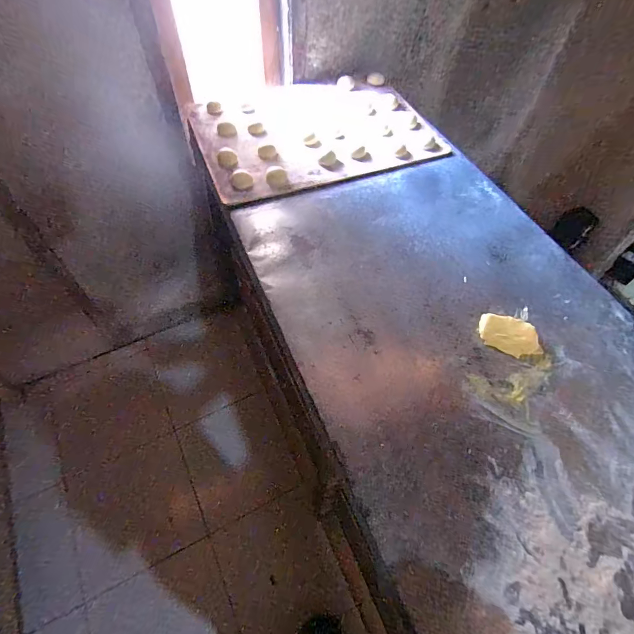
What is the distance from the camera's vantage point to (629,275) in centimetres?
182.2

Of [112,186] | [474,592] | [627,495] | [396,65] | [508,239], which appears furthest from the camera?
[396,65]

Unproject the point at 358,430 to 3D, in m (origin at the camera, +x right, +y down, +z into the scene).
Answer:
(0.064, 0.176, 0.598)

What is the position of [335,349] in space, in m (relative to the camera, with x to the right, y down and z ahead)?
(0.033, 0.056, 0.674)

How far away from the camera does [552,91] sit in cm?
159.4

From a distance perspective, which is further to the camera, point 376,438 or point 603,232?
point 603,232

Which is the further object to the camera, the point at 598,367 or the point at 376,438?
the point at 598,367

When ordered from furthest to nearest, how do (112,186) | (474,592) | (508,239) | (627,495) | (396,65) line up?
1. (396,65)
2. (112,186)
3. (508,239)
4. (627,495)
5. (474,592)

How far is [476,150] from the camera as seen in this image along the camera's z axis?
5.824 feet

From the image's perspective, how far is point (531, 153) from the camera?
5.702 feet

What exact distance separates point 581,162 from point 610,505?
1.572m

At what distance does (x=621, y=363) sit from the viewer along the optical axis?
0.674 metres

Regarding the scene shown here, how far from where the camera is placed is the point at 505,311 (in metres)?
0.729

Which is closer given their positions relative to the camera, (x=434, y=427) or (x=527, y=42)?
(x=434, y=427)

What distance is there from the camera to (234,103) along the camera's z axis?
42.43 inches

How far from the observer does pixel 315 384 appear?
2.087 feet

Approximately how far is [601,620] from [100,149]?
1326 mm

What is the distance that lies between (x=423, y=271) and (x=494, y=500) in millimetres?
418

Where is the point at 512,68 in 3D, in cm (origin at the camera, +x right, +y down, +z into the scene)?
(78.5, -99.9, 155.4)

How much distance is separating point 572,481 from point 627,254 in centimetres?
165.2

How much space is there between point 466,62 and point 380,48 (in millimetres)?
500

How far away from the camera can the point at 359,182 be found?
93.2cm

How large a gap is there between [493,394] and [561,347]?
0.561 feet
